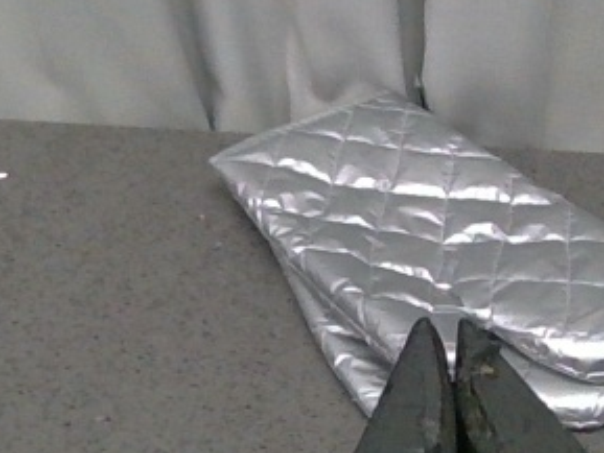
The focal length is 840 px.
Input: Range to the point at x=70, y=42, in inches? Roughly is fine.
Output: It's 23 inches away.
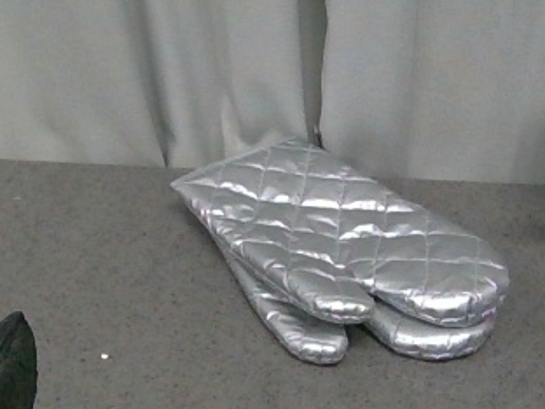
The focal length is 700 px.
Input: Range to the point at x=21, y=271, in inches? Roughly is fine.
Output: It's 22 inches away.
